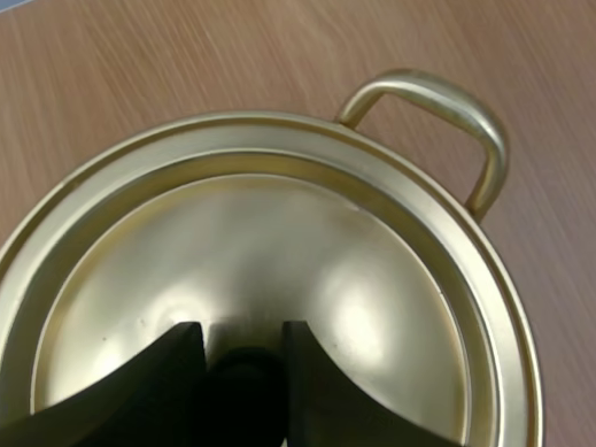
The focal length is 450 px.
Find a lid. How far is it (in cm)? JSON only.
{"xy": [241, 224], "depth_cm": 14.6}
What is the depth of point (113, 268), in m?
0.145
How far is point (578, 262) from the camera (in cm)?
20.1
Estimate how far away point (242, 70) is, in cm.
22.7
